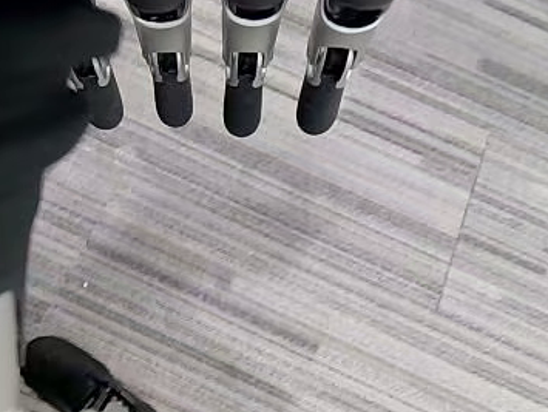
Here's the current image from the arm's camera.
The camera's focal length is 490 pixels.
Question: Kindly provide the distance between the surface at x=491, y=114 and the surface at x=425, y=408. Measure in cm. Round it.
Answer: 43

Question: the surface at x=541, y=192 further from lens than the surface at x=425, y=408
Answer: yes

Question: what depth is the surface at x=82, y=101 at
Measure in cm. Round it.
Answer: 6

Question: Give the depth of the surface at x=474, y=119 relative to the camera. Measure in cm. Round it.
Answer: 76

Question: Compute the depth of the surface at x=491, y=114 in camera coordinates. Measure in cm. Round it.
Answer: 77

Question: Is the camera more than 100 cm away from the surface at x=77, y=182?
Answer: no

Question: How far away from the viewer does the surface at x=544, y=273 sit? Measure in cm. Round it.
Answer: 70

